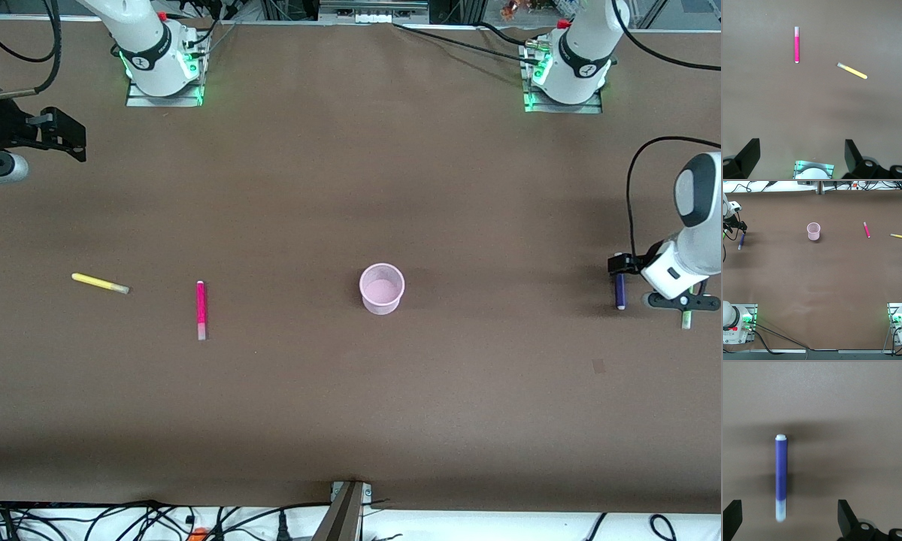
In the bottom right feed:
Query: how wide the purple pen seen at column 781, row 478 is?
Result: 0.6 inches.
